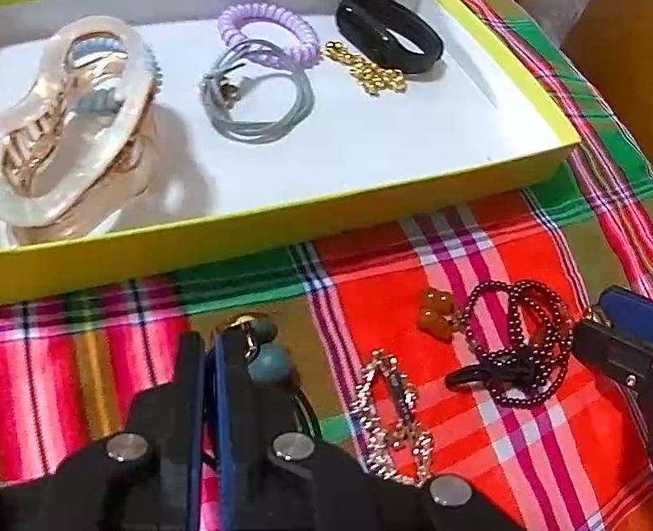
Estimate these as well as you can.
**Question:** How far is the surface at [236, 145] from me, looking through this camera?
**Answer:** It's about 7.8in away.

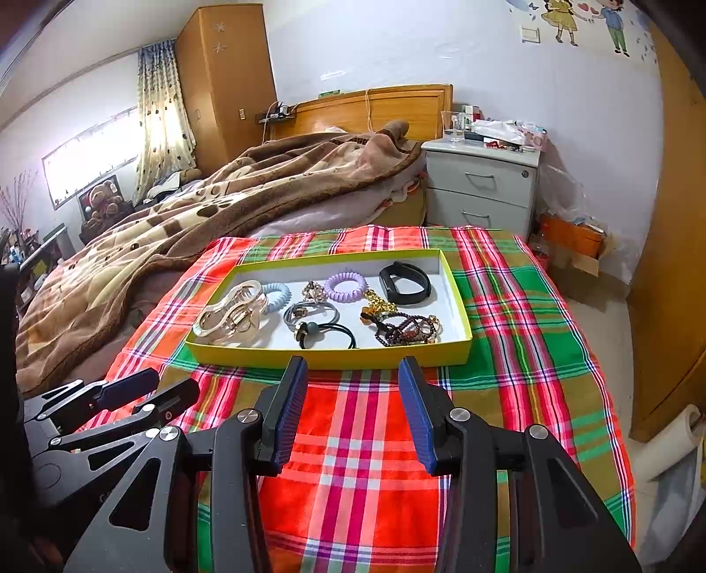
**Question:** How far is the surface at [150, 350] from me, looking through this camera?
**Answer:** It's about 11.1in away.

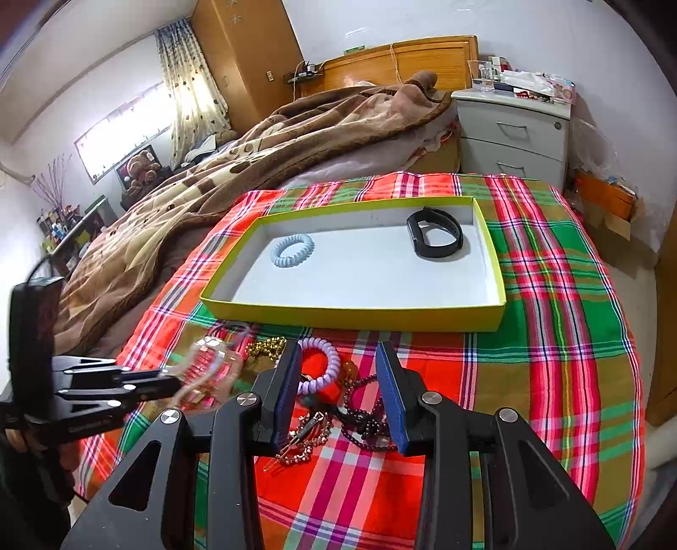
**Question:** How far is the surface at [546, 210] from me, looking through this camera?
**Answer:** It's about 9.5in away.

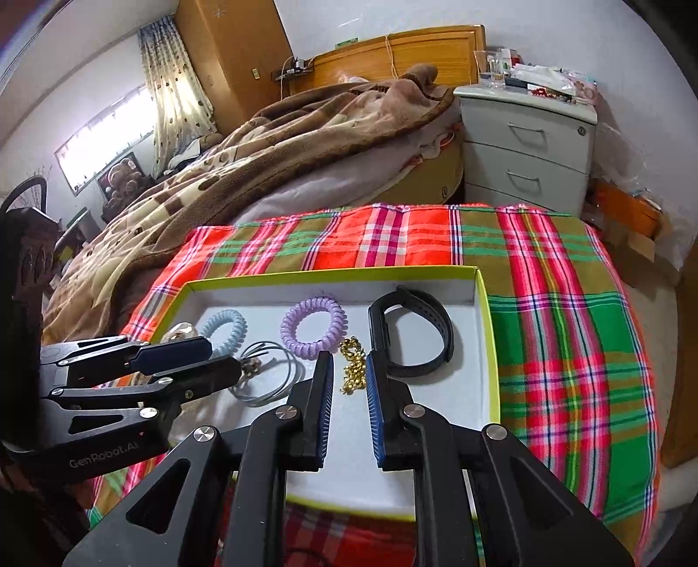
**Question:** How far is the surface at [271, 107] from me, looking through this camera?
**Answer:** It's about 41.9in away.

